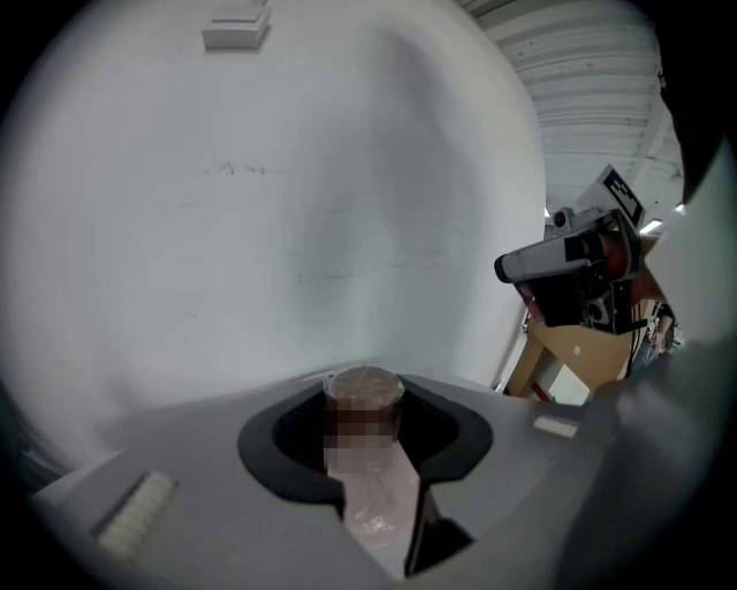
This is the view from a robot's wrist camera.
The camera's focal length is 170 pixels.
Question: So how much further back is the spot at pixel (440, 231) than the spot at pixel (228, 193), then, in m? Leave out the unit.
Answer: 0.200

Question: Looking from the camera, how much further away is the spot at pixel (465, 334) than the spot at pixel (425, 261), in m? Leave out the unit.
Answer: 0.213

Question: From where the camera sits, does the spot at pixel (265, 154) lie nearer than the spot at pixel (244, 322)?
Answer: Yes.

Question: How much distance separates the camera from the spot at pixel (302, 212), in m? Leave out the unit.
Answer: 0.218

